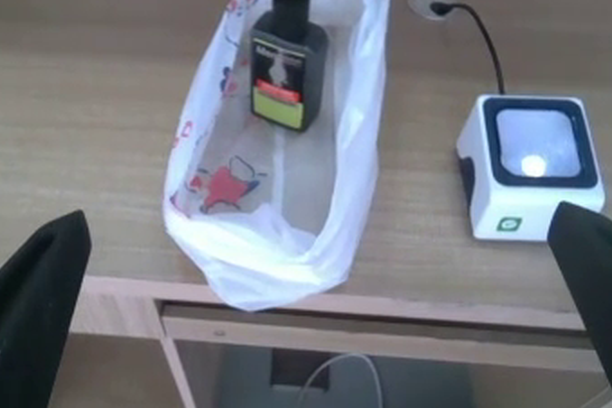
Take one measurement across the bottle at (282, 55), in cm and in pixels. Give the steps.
Physical size ≈ 6.4 cm
Endpoints: (252, 52), (325, 60)
Size in the image = √((325 − 252)² + (60 − 52)²) = 73 px
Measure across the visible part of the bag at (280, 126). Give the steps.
Physical size ≈ 15.2 cm
Endpoints: (180, 118), (376, 134)
Size in the image = √((376 − 180)² + (134 − 118)²) = 197 px
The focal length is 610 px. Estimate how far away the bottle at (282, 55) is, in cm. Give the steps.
Distance = focal length × physical size ÷ size in the image = 610 × 6.4 ÷ 73 = 53.5 cm
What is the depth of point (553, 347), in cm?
54.4
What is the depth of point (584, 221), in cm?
12.1
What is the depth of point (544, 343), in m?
0.542
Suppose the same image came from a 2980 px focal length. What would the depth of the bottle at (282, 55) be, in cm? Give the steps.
Distance = focal length × physical size ÷ size in the image = 2980 × 6.4 ÷ 73 = 261.3 cm
